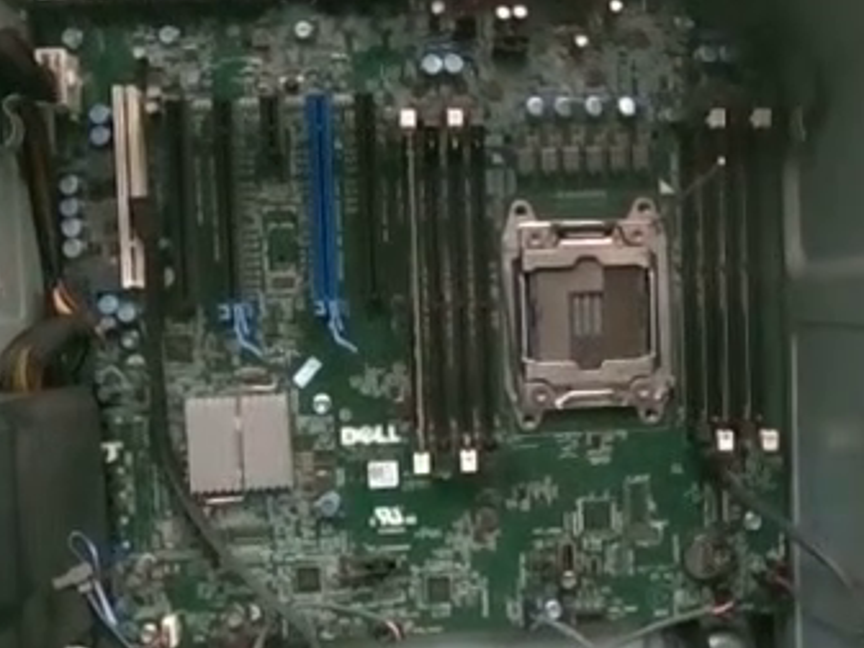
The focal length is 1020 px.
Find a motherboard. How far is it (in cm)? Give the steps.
Pixel: (469, 232)
Opposite edges: (404, 1), (438, 630)
Size in pixels = √((438 − 404)² + (630 − 1)²) = 630 px
Actual size ≈ 28.0 cm
Depth = focal length × actual size ÷ size in pixels = 1020 × 28.0 ÷ 630 = 45.3 cm
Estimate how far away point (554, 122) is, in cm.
45.0
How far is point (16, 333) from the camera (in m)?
0.403
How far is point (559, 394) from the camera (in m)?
0.452
